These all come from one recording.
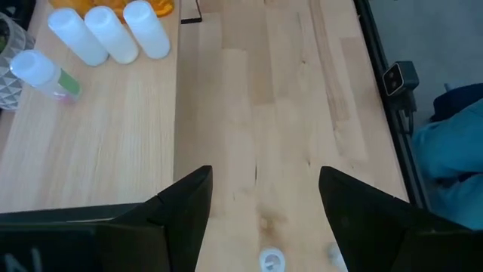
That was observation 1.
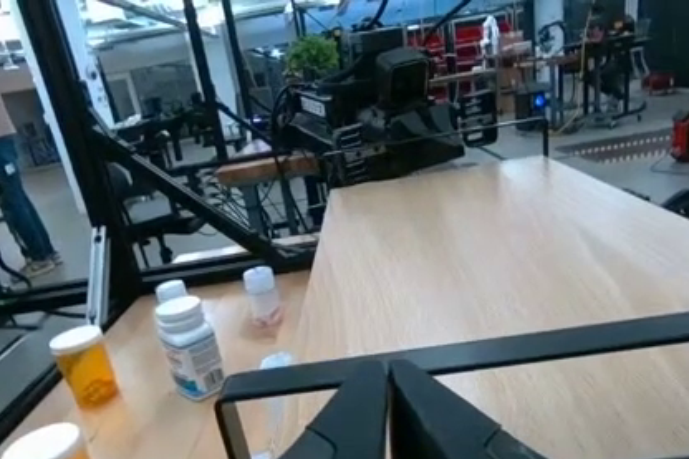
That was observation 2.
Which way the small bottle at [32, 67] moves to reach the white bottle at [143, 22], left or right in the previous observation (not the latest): right.
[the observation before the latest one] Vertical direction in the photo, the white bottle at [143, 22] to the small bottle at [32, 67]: down.
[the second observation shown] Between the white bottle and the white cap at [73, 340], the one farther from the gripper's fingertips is the white cap.
